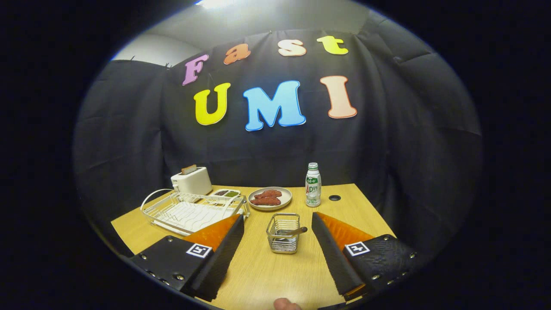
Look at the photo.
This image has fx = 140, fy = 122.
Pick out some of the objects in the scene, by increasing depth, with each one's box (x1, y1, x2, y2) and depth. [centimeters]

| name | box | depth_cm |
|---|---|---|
| metal wire basket | [266, 213, 300, 254] | 38.3 |
| white dish rack | [140, 189, 250, 236] | 47.7 |
| white bottle | [305, 163, 322, 207] | 51.7 |
| white plate | [247, 186, 292, 211] | 64.8 |
| colorful foam letter | [320, 76, 357, 118] | 66.7 |
| white toaster | [171, 167, 212, 195] | 66.7 |
| colorful foam letter | [243, 81, 306, 131] | 72.1 |
| colorful foam letter | [193, 83, 230, 125] | 83.7 |

